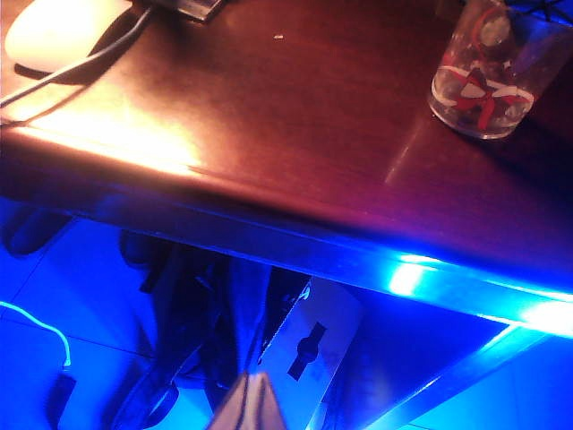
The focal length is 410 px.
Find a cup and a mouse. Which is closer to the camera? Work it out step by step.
Cup: pixel (506, 51), depth ≈ 25.8 cm
Mouse: pixel (55, 33), depth ≈ 28.6 cm
Depths: 25.8 < 28.6
Closer: cup
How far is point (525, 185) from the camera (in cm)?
28.6
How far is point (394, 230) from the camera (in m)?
0.245
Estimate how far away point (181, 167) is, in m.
0.248
